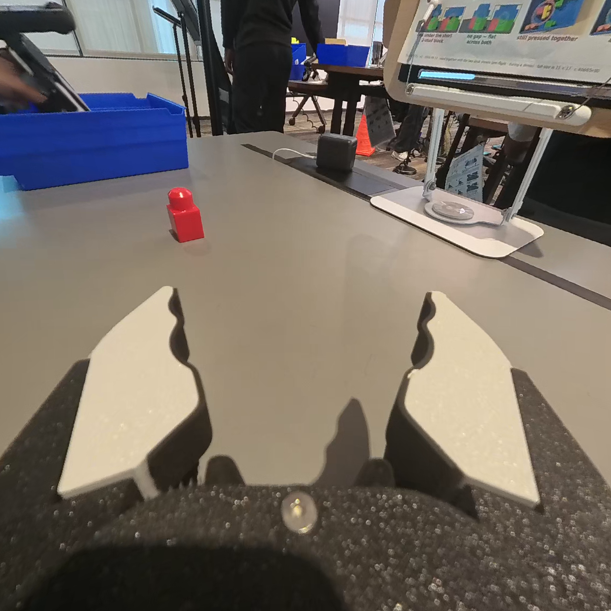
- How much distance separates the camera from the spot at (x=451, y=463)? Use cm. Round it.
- Approximately 6 cm.
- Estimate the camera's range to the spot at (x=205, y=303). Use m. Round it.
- It's roughly 0.28 m from the lens.
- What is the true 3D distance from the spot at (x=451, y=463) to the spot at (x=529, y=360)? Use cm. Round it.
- 25 cm or so.
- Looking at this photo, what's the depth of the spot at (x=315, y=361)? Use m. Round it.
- About 0.24 m from the camera.
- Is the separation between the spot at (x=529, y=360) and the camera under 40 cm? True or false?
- True.
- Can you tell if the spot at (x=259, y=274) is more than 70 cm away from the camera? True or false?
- False.
